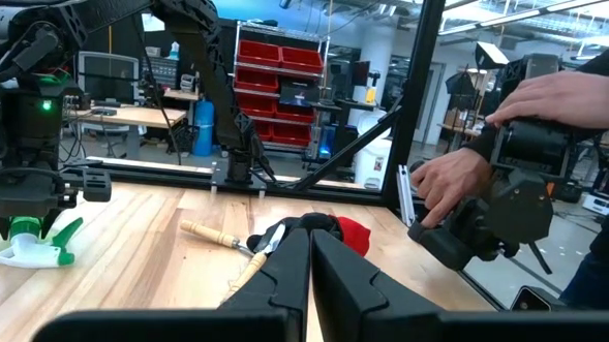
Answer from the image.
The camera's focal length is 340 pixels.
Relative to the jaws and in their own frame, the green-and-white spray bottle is 31.4 cm left, 15.6 cm down and 25.4 cm forward.
